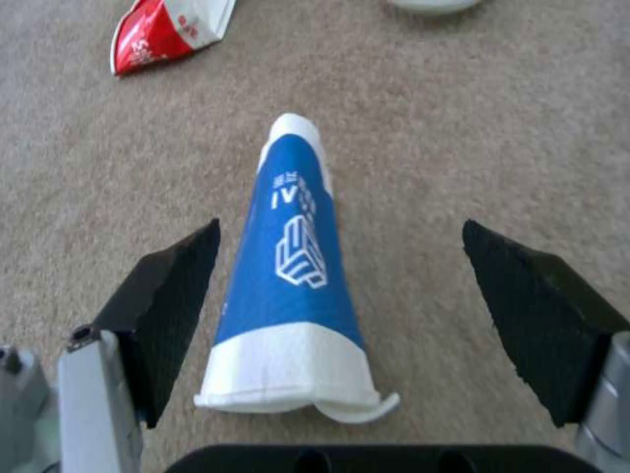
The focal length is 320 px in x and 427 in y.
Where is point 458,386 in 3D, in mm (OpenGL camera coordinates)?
(77, -61, -175)

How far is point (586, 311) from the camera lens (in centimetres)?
7.7

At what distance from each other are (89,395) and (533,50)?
1.166 feet

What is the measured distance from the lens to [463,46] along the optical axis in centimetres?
29.7

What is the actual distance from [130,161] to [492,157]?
316 millimetres

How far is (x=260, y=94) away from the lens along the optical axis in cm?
31.4

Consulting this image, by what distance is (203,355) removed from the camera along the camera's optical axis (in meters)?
0.204

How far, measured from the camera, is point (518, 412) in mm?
165

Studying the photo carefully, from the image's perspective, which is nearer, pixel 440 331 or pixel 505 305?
pixel 505 305

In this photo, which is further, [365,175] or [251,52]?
[251,52]

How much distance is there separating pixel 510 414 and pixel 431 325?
2.00 inches

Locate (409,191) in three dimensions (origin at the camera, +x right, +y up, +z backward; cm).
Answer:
(6.8, 2.6, -23.6)

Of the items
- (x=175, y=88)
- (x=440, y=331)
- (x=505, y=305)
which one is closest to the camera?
(x=505, y=305)

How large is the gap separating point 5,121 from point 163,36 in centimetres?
21.6

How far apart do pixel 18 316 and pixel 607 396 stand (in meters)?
0.337

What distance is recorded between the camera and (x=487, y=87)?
270 millimetres

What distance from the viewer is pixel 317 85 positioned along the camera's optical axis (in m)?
0.306

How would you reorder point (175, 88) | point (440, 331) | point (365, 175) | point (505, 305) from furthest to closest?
point (175, 88), point (365, 175), point (440, 331), point (505, 305)

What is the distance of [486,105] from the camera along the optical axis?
0.262m

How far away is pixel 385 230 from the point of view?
22.5 cm

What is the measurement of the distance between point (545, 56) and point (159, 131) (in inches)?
14.22

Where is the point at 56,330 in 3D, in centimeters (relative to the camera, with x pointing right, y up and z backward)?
(-19.0, -5.0, -22.9)
